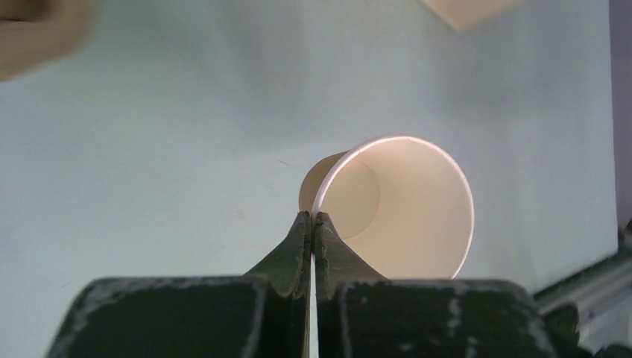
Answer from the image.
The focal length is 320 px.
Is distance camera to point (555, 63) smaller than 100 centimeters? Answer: Yes.
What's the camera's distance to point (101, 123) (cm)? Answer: Approximately 26.6 centimeters.
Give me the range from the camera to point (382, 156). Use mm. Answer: Approximately 189 millimeters.
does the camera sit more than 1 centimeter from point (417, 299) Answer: Yes.
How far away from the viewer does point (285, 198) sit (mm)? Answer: Approximately 331 millimeters.
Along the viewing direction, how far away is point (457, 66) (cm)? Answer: Approximately 40.3 centimeters.
